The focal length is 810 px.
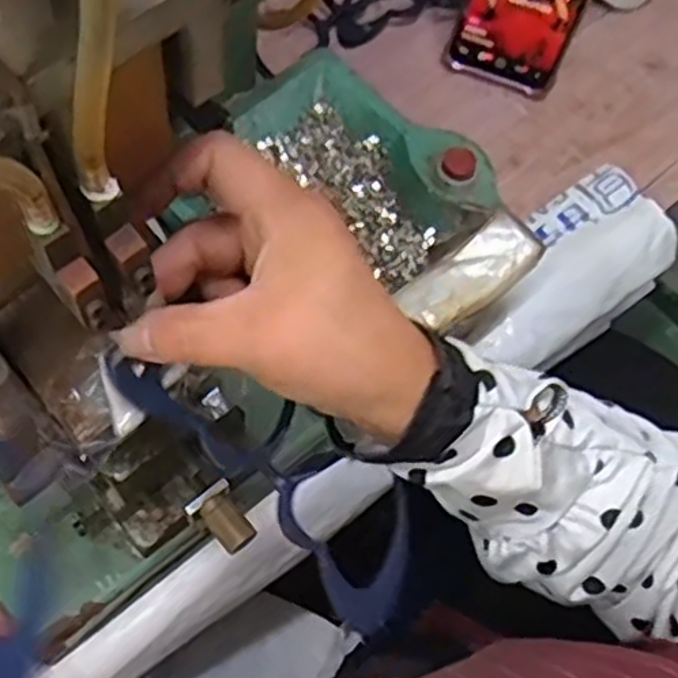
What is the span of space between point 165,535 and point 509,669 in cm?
17.6

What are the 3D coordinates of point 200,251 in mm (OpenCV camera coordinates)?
(-51, -31, 292)

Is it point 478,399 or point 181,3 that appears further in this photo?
point 478,399

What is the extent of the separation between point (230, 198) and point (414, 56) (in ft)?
1.299

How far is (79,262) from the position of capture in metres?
0.236

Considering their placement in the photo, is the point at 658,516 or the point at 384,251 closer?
the point at 658,516

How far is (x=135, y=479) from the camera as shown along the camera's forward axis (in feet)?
1.255

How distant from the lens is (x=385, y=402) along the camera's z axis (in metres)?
0.278

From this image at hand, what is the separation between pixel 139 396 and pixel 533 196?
0.377 meters

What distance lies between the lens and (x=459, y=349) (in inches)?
12.16

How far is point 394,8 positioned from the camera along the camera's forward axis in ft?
2.148

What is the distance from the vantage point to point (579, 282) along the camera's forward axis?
0.565 meters

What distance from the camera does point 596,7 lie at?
2.169ft

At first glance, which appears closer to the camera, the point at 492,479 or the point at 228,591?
the point at 492,479

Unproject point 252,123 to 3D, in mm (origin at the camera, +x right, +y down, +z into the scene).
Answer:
(-56, -133, 508)

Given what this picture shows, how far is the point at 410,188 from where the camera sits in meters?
0.500

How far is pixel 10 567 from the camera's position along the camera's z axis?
398 millimetres

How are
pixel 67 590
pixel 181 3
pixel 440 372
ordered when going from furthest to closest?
pixel 67 590, pixel 440 372, pixel 181 3

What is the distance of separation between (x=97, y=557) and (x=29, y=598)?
4.0 centimetres

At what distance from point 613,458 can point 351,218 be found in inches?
8.92

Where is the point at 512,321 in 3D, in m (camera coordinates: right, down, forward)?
(0.108, -0.009, 0.540)

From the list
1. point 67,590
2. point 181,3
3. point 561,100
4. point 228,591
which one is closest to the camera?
point 181,3

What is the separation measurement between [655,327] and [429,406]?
128.4 centimetres
